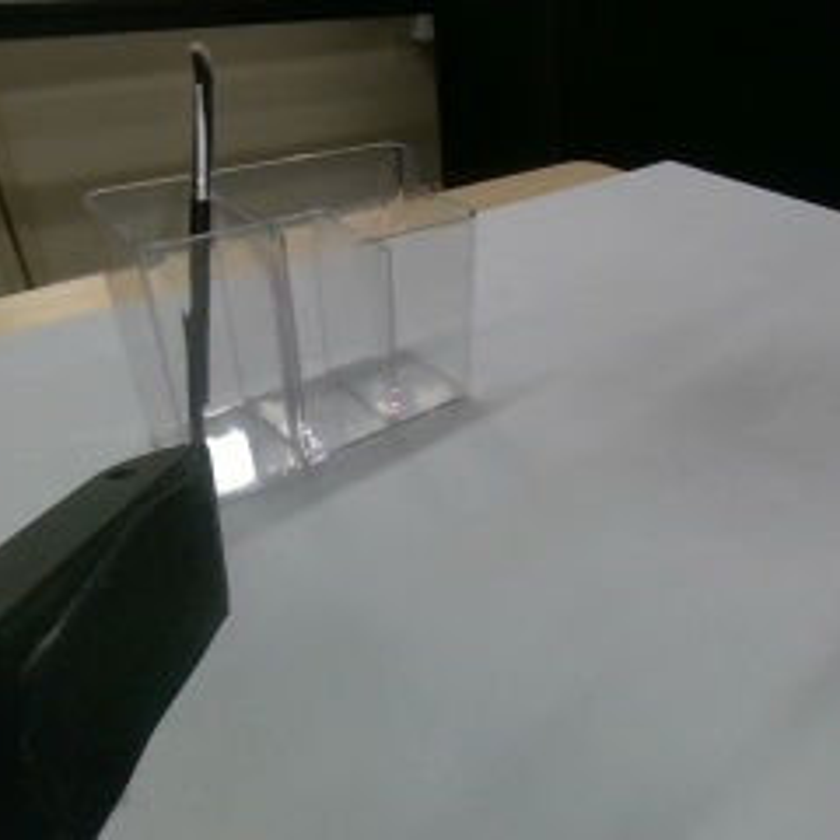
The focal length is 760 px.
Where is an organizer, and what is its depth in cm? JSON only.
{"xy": [341, 250], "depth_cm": 26.1}
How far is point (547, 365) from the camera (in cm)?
37.2
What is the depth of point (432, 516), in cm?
27.8
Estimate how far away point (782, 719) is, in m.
0.213
